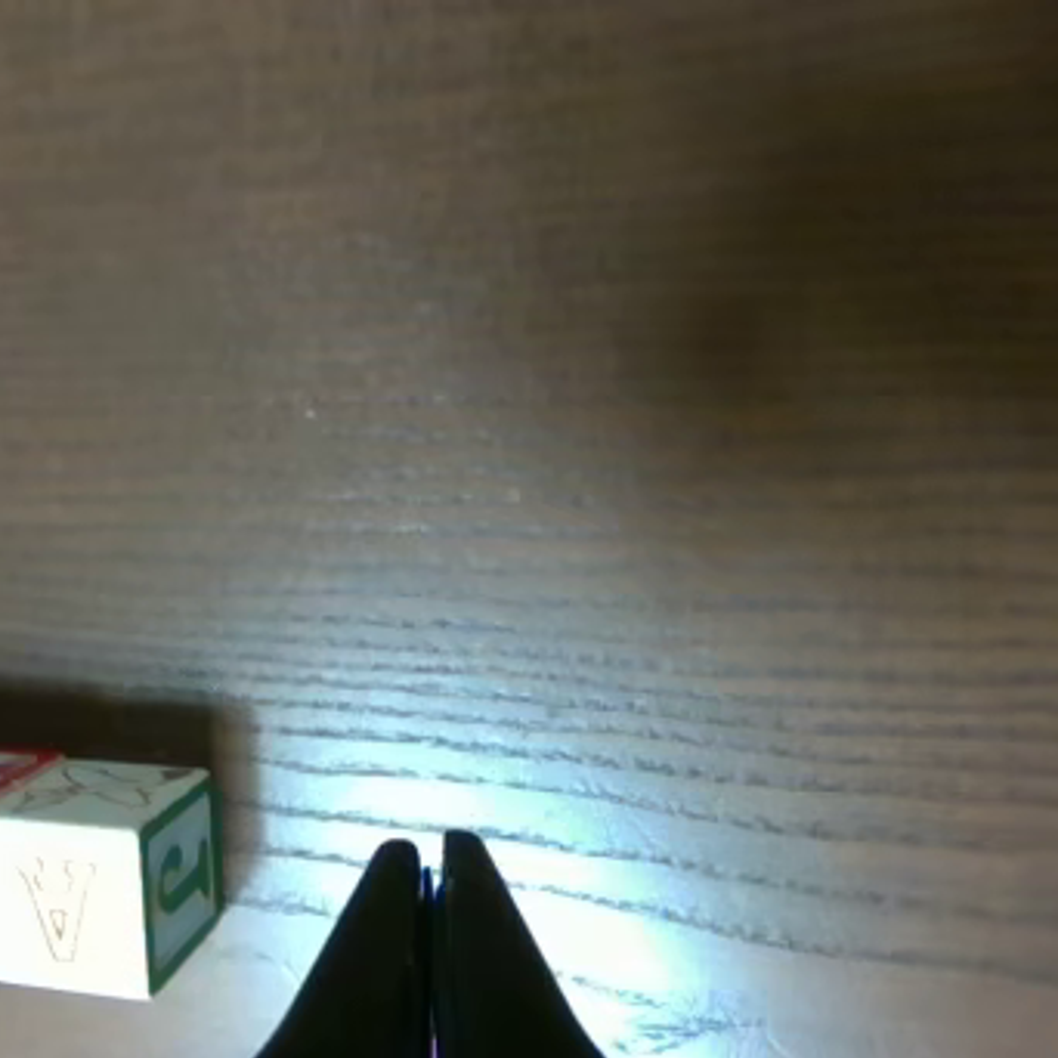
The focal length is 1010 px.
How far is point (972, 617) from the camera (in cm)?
15.2
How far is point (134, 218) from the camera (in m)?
0.175
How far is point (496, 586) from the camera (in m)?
0.169
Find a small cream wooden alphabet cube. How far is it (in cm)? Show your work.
Location: (100, 836)
Opposite edges: (97, 762), (97, 991)
Size in pixels = 991 - 762 = 229 px
Real size ≈ 3.9 cm
Depth = focal length * real size / size in pixels = 1010 * 3.9 / 229 = 17.2 cm
